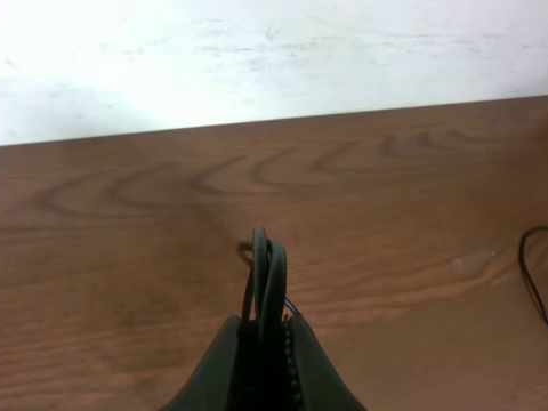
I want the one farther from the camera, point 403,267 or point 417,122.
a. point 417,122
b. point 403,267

a. point 417,122

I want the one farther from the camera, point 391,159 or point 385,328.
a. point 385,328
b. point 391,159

b. point 391,159

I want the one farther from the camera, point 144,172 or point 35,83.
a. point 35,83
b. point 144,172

b. point 144,172

